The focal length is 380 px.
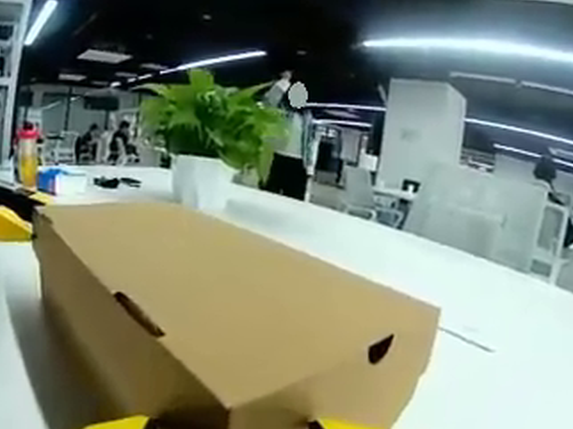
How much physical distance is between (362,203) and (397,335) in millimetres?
3584

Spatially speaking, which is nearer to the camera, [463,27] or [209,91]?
[209,91]

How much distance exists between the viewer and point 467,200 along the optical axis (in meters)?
1.150

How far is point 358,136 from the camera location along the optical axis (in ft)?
19.440

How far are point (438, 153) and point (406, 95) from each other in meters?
1.068

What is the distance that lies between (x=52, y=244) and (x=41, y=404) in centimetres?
11.0

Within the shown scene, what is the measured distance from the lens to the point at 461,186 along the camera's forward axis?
117.3 cm

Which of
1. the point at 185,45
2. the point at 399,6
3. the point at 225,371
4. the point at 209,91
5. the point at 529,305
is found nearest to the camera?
the point at 225,371

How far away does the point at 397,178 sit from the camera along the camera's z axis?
588.7cm

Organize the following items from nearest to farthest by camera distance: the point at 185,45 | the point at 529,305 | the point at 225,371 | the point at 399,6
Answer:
1. the point at 225,371
2. the point at 529,305
3. the point at 399,6
4. the point at 185,45

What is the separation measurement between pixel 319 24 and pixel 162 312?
451.1 cm

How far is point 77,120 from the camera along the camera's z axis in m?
5.020

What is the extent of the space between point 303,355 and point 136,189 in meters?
1.065

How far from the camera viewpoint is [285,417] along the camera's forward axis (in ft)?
0.339

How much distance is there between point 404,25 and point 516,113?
2817 millimetres

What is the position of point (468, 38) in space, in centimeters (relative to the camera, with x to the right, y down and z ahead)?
(199.1, -186.7, 331.0)

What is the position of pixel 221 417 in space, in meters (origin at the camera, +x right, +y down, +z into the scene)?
(-0.016, 0.053, 0.087)

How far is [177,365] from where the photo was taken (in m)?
0.103

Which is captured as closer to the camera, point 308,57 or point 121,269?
point 121,269

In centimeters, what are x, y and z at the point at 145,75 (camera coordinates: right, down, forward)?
(-213.2, -225.0, 533.2)

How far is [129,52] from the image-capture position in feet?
16.501

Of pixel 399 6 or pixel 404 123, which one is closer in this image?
pixel 399 6

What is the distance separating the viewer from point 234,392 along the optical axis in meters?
0.092
